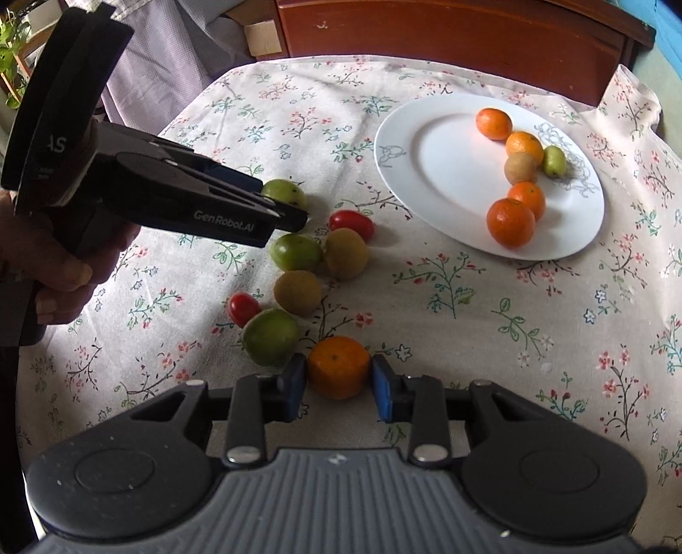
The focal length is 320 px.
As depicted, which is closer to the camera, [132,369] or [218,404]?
[218,404]

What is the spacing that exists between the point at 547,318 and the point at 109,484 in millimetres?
214

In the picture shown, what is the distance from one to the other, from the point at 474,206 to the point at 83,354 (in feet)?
1.09

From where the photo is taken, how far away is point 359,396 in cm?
16.3

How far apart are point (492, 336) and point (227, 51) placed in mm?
641

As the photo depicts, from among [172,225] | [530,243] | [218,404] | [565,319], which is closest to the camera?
[218,404]

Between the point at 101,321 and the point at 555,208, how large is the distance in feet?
1.25

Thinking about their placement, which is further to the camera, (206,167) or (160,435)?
(206,167)

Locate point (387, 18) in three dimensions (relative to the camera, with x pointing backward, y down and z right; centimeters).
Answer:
(-26.9, -31.6, 6.0)

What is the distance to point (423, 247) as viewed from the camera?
0.20 metres

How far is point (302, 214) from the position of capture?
209mm

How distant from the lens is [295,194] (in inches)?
8.71

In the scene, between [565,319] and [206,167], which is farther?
[206,167]

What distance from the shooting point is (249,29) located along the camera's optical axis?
0.43 metres

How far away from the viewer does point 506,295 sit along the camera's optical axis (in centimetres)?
17.6

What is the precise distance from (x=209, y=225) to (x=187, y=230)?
0.01 m

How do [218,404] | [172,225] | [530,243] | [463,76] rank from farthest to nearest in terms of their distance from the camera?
[463,76] > [530,243] > [172,225] > [218,404]

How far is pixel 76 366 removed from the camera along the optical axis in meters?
0.20

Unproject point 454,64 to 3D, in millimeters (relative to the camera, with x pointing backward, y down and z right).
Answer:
(-297, -272, 144)

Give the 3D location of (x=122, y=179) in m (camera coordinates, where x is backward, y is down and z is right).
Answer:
(-0.100, -0.043, -0.085)

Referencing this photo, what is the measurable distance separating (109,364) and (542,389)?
0.29m

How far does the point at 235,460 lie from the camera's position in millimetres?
55

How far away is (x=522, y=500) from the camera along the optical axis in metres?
0.04
